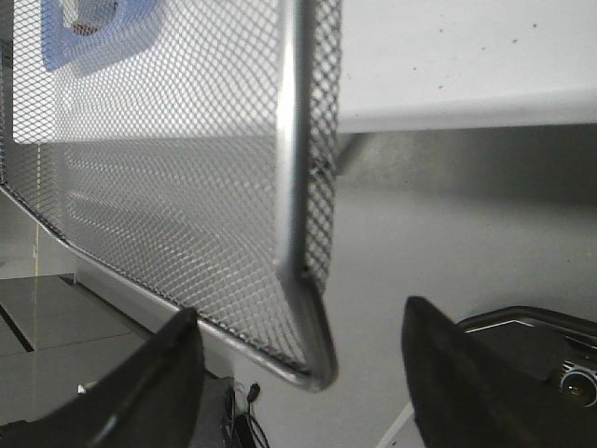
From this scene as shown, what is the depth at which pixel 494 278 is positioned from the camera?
3.104 feet

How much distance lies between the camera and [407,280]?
1.123 meters

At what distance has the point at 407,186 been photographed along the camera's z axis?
112.0 cm

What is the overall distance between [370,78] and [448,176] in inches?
33.94

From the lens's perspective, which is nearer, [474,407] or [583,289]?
[474,407]

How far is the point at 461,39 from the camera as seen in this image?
190 mm

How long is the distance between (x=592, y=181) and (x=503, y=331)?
0.991 ft

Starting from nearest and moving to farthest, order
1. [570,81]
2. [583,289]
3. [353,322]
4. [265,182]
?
[570,81], [265,182], [583,289], [353,322]

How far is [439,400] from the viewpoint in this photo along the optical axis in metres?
0.091

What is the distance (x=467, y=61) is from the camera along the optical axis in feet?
0.616

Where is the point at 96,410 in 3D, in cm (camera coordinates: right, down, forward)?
(-3.0, 3.0, 7.1)

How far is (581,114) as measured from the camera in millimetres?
162

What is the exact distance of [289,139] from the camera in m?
0.075

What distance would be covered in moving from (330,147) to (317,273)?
2.8cm

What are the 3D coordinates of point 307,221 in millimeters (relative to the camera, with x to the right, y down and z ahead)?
(2, 1, 79)

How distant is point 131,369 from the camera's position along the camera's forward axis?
0.084m

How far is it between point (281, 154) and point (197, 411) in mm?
66

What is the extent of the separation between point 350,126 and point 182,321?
158 millimetres

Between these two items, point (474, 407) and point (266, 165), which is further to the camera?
point (266, 165)

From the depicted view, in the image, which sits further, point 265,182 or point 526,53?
point 265,182

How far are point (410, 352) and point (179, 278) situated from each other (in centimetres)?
12.5

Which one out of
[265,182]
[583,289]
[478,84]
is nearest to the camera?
[478,84]

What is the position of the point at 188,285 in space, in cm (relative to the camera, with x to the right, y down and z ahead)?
(-4.5, 3.0, 19.5)
